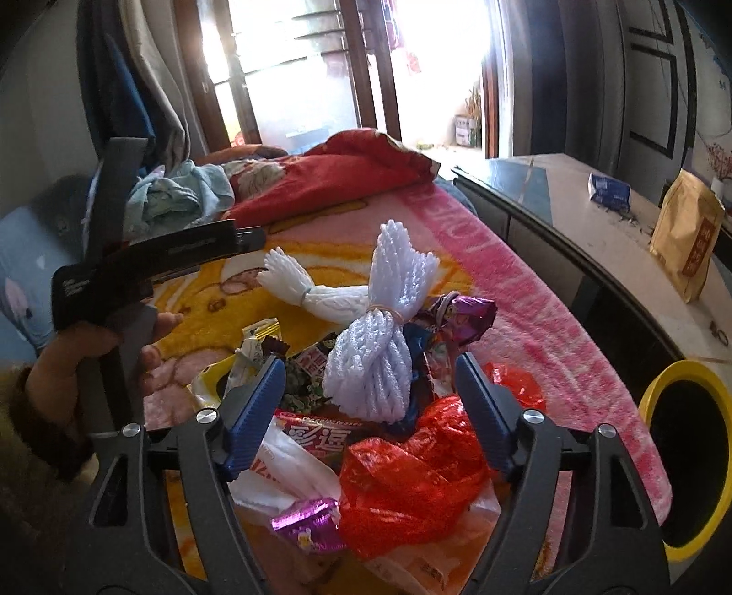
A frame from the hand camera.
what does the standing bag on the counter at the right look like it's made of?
it looks like it's made of brown paper.
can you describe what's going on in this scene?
a gripper is reaching over a bright pink and yellow blanket with a pile of wrappers, plastic bags and bundled white cord on it. a hand on the left is holding a dark device, and there's a long counter and a yellow-rimmed bin on the right. bright light is coming in through the glass doors at the back.
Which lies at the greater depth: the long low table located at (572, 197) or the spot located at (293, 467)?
The long low table
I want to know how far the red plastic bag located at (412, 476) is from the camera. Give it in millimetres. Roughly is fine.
100 mm
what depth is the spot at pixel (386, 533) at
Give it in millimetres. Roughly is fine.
83 mm
